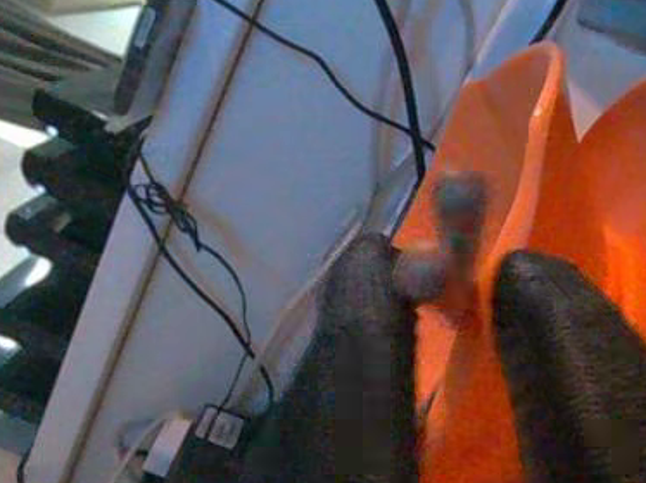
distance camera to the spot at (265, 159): 54.6 cm
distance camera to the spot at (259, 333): 61.6 cm
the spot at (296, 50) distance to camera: 50.7 cm
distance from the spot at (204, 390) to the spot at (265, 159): 23.9 cm
